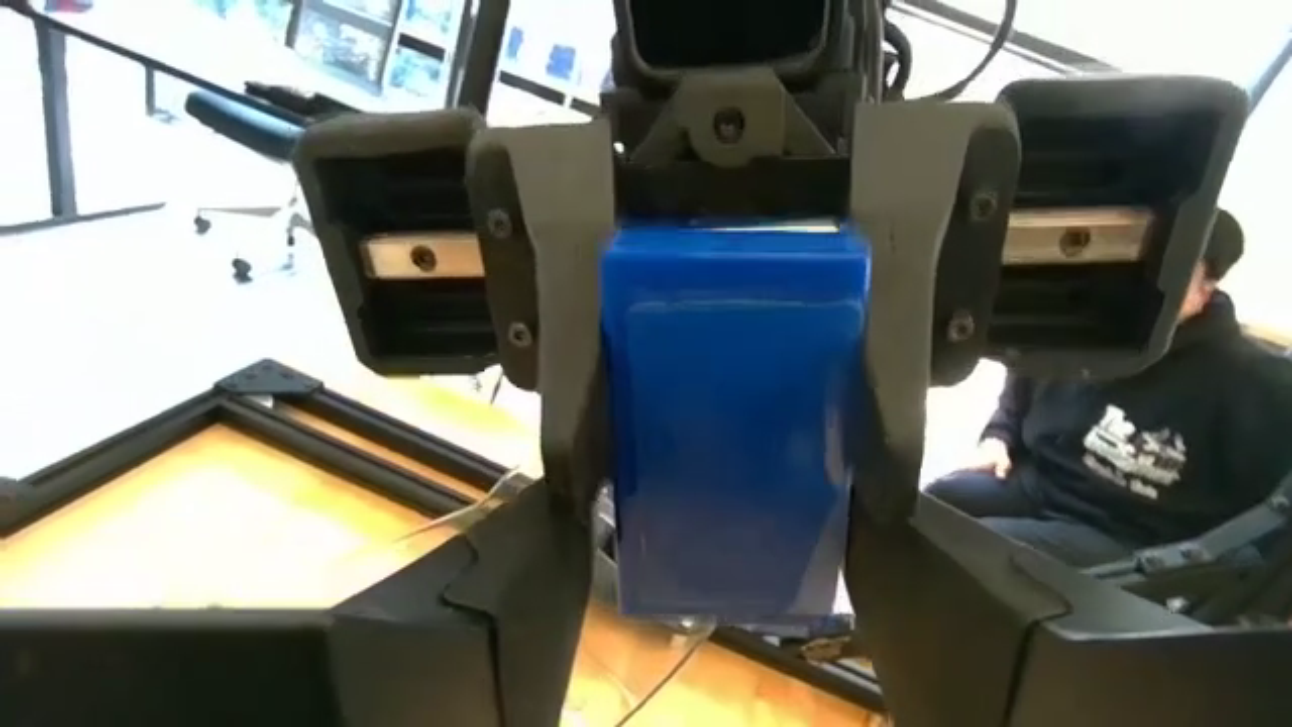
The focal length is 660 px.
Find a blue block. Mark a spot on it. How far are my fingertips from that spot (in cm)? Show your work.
Where the fingertips would meet: at (712, 484), depth ≈ 11.0 cm
Blue block: at (733, 303), depth ≈ 8.4 cm
Ahead = object depth − fingertip depth = 8.4 − 11.0 = -2.6 cm
Right of the fingertips ≈ 0.0 cm
Down from the fingertips ≈ -2.7 cm
Total distance = √(ahead² + right² + down²) = √((-2.6)² + 0.0² + (-2.7)²) = 3.7 cm
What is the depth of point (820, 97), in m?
0.140
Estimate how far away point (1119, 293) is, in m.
0.140
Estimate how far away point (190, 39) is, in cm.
188.7
